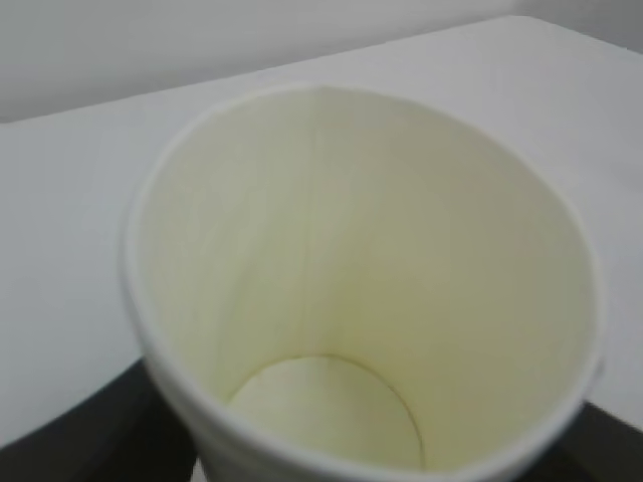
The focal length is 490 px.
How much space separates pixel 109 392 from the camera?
0.257 ft

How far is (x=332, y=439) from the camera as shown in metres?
0.153

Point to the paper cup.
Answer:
(362, 291)

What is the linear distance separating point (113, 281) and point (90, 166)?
9.5 cm

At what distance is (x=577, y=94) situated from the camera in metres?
0.469

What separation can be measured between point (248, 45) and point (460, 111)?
0.604 ft

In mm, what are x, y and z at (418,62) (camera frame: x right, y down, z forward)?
(94, -158, 483)

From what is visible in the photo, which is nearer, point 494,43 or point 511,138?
point 511,138

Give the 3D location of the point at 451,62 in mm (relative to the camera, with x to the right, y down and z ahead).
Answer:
(129, -161, 492)

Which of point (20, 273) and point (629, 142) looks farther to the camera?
point (629, 142)

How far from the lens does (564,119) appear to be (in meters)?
0.421

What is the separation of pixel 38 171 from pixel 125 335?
131mm

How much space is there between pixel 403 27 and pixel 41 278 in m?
0.441

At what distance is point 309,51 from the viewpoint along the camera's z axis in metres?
0.467

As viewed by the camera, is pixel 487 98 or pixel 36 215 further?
pixel 487 98

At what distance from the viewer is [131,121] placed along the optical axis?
0.331m

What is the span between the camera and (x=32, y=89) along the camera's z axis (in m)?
0.328

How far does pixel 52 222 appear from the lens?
248 mm
